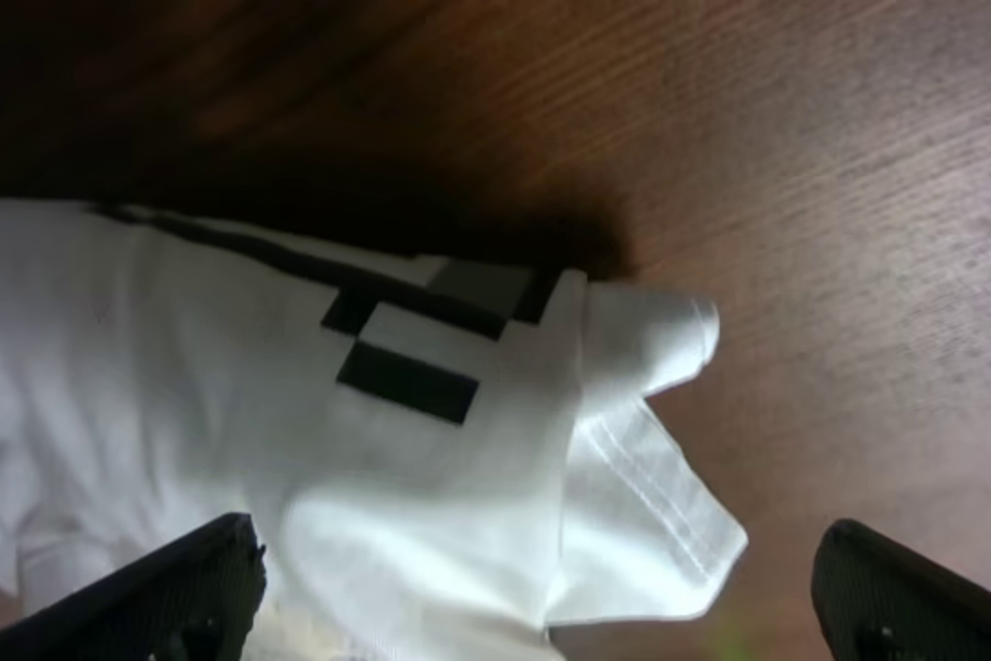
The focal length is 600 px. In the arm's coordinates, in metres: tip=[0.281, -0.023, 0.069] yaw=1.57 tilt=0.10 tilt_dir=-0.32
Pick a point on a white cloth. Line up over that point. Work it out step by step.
White cloth: pixel (158, 412)
Going straight down, the gripper lands at: (542, 432)
Error right in the image ≈ -0.081 m
Error up in the image ≈ -0.001 m
Image right, in the arm's axes = (cos(yaw), sin(yaw)) = (cos(1.57), sin(1.57)) = (0.001, 1.000)
Image up, in the arm's axes = (-sin(yaw), cos(yaw)) = (-1.000, 0.001)
Move = error right × image right + error up × image up = -0.081 × (0.001, 1.000) + (-0.001) × (-1.000, 0.001) = (0.001, -0.081) m
Goal = tip + move = (0.281, -0.023) + (0.001, -0.081) = (0.282, -0.104) m
Distance to move = √(0.001² + (-0.081)²) = 0.081 m
Already lined up (within 0.02 m)? 0.081 ≥ 0.02, so no
